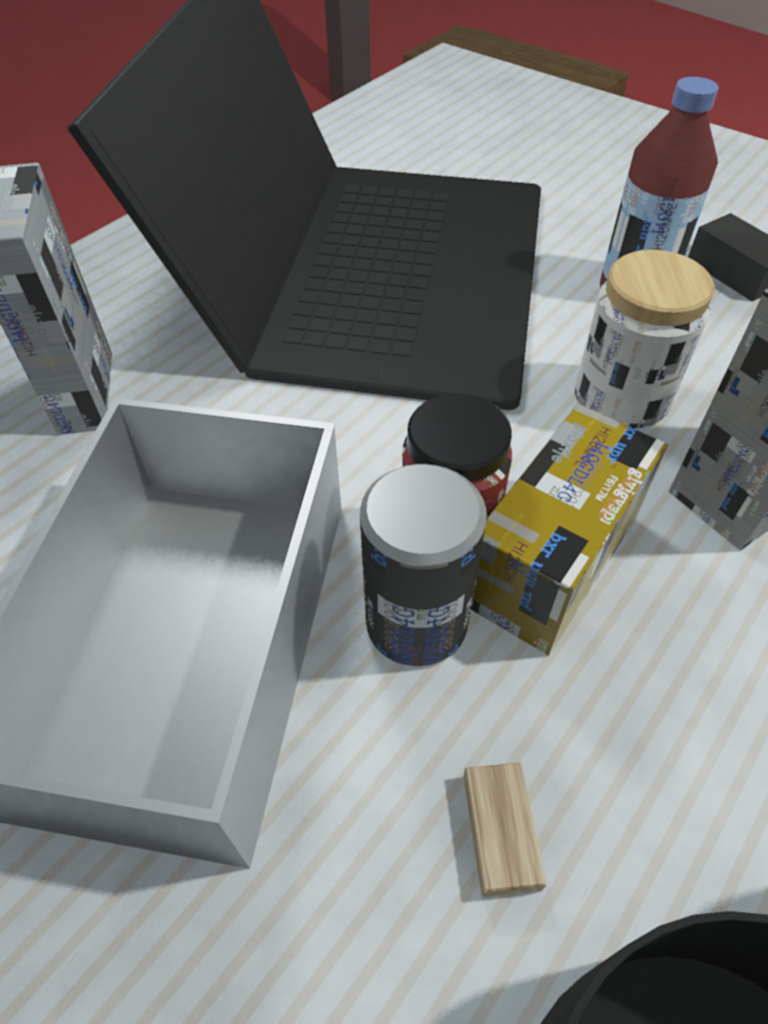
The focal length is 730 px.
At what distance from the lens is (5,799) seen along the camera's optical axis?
35.0cm

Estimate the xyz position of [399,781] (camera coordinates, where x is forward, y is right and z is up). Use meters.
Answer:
(0.413, 0.009, -0.152)

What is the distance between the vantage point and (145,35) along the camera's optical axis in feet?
10.180

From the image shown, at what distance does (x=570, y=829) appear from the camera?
0.396 metres

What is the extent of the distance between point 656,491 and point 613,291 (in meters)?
0.148

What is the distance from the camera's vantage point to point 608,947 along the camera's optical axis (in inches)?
14.28

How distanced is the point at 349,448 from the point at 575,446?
0.183 metres

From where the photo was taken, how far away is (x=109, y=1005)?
35.0 centimetres

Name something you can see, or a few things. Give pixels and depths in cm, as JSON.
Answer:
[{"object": "bin", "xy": [166, 629], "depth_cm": 46.9}, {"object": "block", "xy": [503, 830], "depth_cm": 38.1}]

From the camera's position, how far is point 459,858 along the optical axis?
0.388m

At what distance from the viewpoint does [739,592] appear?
486 mm

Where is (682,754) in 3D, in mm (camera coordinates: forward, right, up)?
(421, 172, -140)

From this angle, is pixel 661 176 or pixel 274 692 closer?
pixel 274 692

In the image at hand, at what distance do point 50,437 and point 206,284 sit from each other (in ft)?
0.566

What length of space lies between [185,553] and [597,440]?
0.936 ft

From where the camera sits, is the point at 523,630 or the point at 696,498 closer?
the point at 523,630

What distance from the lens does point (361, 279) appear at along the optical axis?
0.680m

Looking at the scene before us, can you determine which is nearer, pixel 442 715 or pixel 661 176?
pixel 442 715
